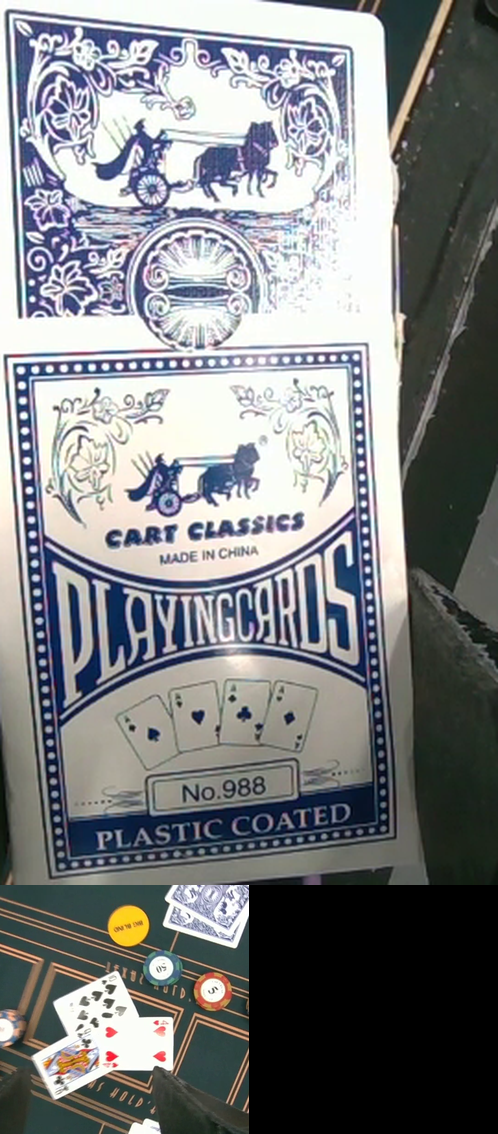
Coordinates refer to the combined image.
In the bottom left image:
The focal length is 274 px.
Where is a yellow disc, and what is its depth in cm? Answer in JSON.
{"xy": [128, 925], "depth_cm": 32.3}
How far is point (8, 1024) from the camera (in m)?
0.33
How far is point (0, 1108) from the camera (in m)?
0.10
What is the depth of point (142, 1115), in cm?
33.0
